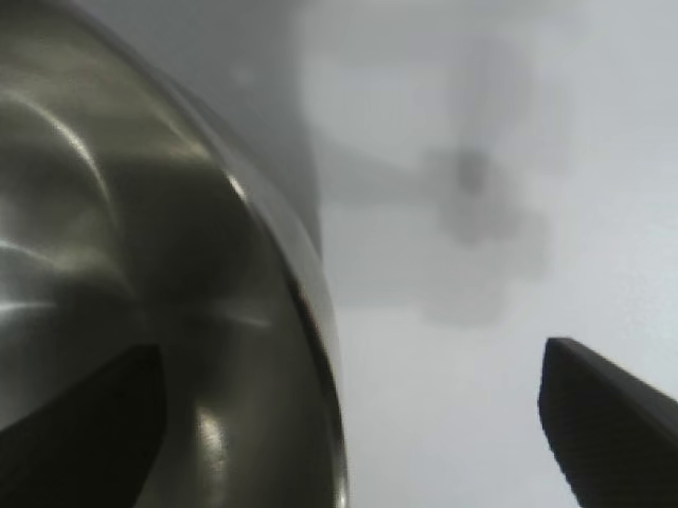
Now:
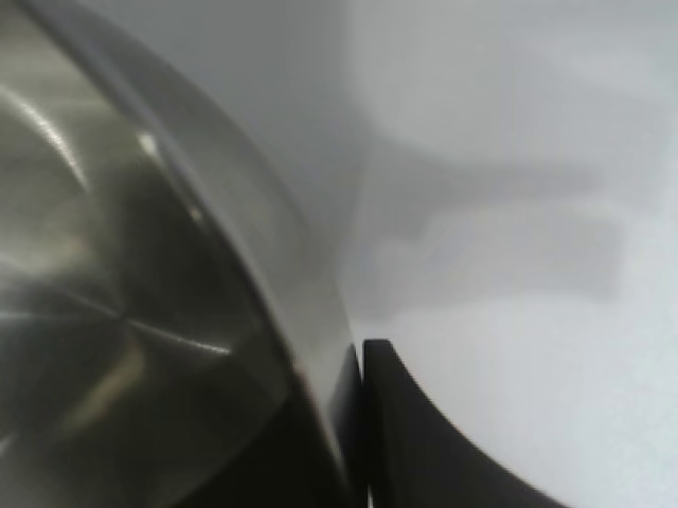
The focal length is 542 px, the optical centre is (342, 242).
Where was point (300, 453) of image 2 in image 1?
on the gripper
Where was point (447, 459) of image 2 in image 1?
on the gripper
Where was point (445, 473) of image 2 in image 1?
on the gripper
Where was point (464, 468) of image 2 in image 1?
on the gripper
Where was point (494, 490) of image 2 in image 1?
on the gripper
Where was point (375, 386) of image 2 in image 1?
on the gripper
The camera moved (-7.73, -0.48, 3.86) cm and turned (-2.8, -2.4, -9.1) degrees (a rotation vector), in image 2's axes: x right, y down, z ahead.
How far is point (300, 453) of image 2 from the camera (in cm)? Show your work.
In image 1: it moves with the camera, so can't triangulate
Estimated depth ≈ 7.5 cm
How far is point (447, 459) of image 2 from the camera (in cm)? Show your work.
In image 1: it moves with the camera, so can't triangulate
Estimated depth ≈ 7.4 cm
